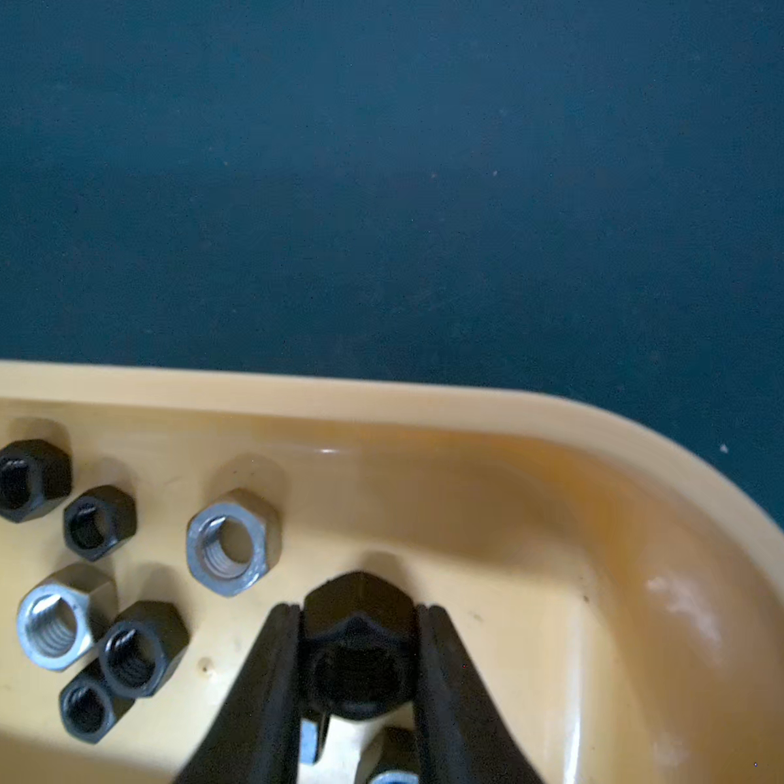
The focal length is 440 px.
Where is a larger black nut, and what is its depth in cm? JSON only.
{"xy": [145, 641], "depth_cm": 13.0}
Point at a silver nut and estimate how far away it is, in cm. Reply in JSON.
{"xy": [66, 611], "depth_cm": 13.1}
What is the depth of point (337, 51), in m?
0.142
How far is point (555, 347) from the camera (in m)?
0.127
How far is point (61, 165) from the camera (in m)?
0.155
